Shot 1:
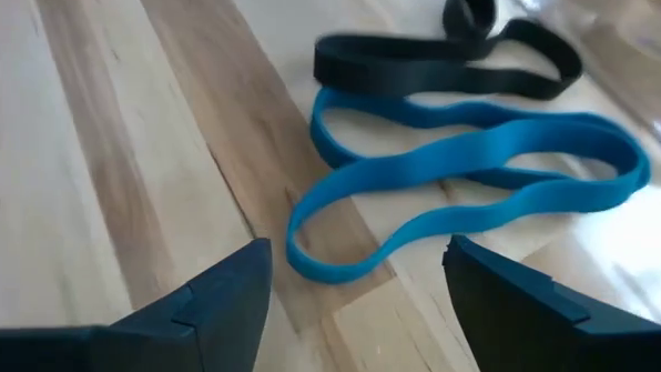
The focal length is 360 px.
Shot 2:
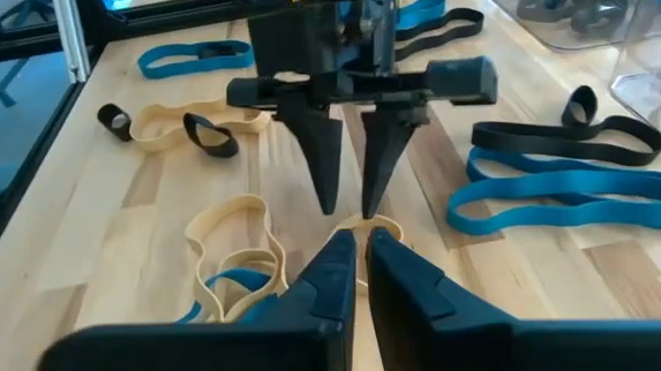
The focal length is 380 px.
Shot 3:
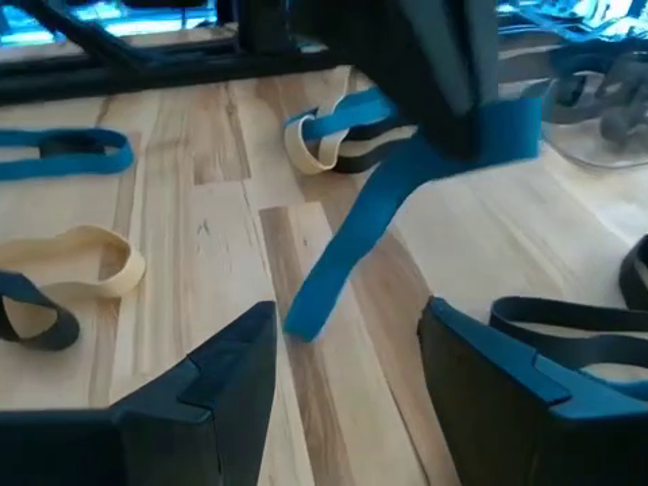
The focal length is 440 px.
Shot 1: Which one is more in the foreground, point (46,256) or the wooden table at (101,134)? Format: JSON {"answer": "point (46,256)"}
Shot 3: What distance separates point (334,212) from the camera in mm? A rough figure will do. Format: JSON {"answer_mm": 303}
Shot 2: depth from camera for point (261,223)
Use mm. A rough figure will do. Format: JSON {"answer_mm": 298}
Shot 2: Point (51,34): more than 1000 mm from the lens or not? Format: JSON {"answer": false}
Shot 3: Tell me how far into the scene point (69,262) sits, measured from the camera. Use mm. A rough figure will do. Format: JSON {"answer_mm": 266}
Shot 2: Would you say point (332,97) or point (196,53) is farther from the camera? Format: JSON {"answer": "point (196,53)"}
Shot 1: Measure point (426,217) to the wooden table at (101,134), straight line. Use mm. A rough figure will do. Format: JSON {"answer_mm": 133}
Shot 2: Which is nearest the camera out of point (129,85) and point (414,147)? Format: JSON {"answer": "point (414,147)"}
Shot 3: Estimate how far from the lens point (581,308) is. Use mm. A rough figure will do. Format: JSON {"answer_mm": 225}
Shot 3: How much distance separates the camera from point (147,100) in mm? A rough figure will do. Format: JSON {"answer_mm": 428}
